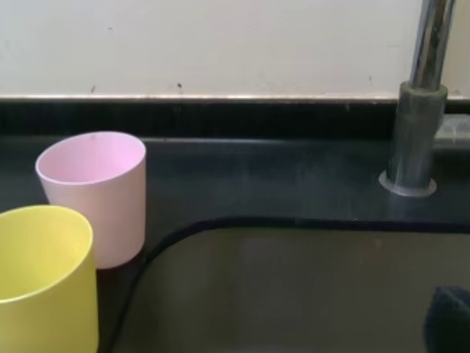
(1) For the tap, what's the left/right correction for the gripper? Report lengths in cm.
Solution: Right by 18.1 centimeters
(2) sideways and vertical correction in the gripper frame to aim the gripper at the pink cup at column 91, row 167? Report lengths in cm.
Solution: Left by 9.0 centimeters; down by 10.8 centimeters
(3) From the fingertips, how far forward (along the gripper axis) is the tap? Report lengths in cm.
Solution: 27.1 centimeters
